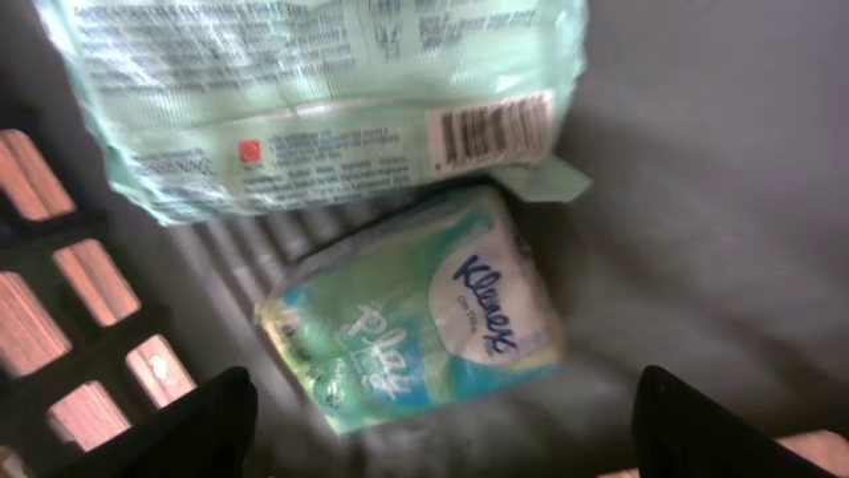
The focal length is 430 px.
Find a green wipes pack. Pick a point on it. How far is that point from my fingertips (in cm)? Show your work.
Where the fingertips would meet: pixel (422, 392), depth ~ 9.5 cm
Green wipes pack: pixel (296, 104), depth ~ 10.0 cm
Ahead = object depth - fingertip depth = 10.0 - 9.5 = 0.5 cm
Right of the fingertips ~ -2.9 cm
Down from the fingertips ~ -6.5 cm
Straight-line distance = sqrt(ahead**2 + right**2 + down**2) = sqrt(0.5**2 + (-2.9)**2 + (-6.5)**2) = 7.1 cm
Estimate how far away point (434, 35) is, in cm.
9.5
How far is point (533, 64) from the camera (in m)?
0.098
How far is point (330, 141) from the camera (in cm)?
10.2
